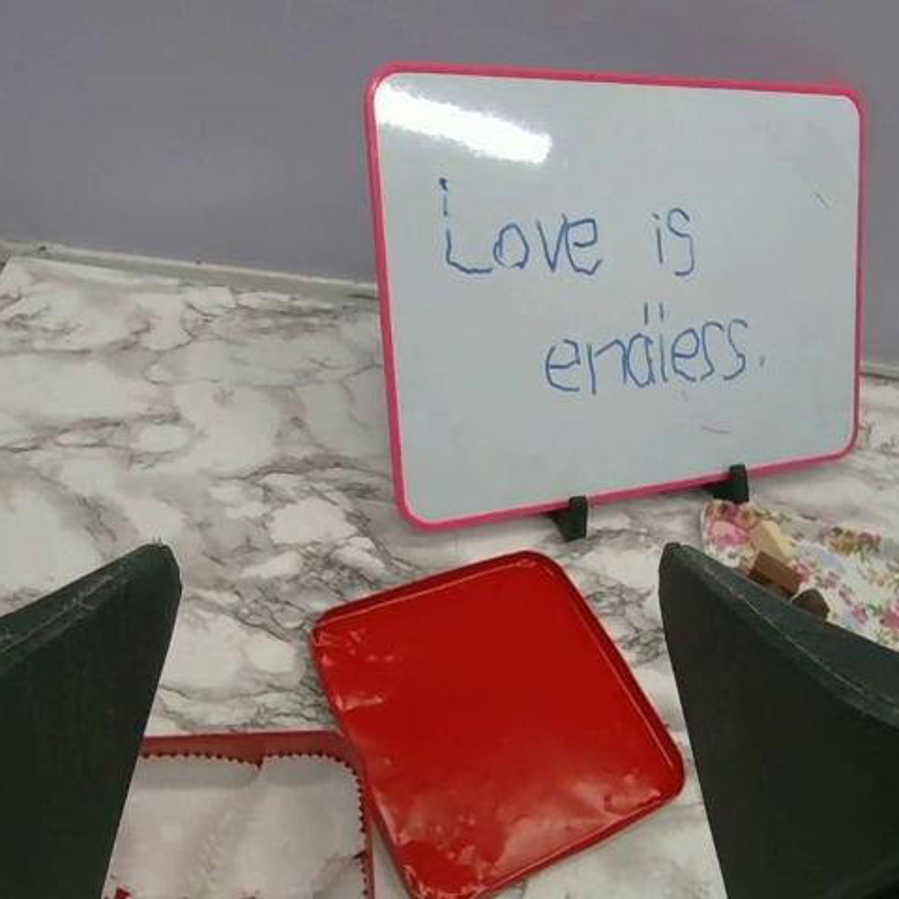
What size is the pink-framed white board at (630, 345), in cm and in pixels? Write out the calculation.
True span ≈ 29.6 cm
Endpoints: (611, 75), (641, 491)
Apparent span = √((641 - 611)² + (491 - 75)²) = 417 px
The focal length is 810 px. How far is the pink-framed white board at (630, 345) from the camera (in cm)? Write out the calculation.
Distance from the camera = focal length · true span / apparent span = 810 · 29.6 / 417 = 57.5 cm
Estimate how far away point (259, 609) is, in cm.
50.6
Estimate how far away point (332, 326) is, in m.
0.699
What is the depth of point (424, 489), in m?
0.546
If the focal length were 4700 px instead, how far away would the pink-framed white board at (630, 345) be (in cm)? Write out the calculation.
Distance from the camera = focal length · true span / apparent span = 4700 · 29.6 / 417 = 333.6 cm
